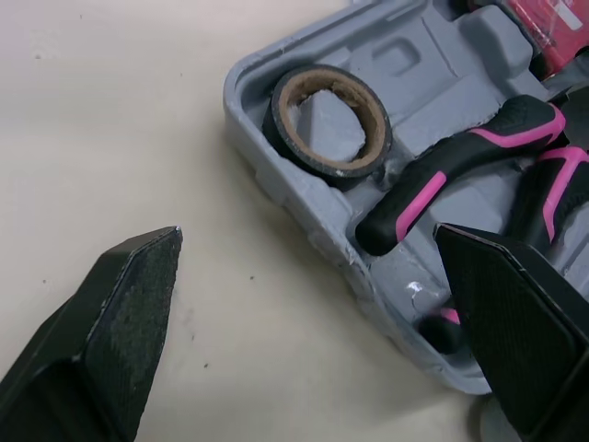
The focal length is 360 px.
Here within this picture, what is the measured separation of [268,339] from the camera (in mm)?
108

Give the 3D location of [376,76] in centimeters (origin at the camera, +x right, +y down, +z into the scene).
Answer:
(3.0, -5.3, 13.4)

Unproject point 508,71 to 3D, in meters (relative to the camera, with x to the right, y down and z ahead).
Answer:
(0.088, -0.062, 0.148)

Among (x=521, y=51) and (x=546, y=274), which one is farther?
(x=521, y=51)

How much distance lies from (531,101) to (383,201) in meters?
0.083

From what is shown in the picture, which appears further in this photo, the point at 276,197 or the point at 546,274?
the point at 276,197

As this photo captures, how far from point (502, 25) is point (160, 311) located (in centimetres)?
17.4

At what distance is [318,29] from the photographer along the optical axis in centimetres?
11.9

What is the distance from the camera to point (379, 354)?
112 millimetres

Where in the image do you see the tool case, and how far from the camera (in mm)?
[305,216], 107 mm

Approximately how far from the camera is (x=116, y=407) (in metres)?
0.062

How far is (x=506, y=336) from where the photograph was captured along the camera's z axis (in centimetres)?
6.9

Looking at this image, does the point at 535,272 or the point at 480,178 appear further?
the point at 480,178

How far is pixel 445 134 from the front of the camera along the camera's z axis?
0.130 metres

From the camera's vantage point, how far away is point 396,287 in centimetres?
11.3

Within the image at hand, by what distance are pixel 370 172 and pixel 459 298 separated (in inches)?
1.80

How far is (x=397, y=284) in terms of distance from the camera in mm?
113

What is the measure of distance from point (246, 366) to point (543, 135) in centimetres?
13.4
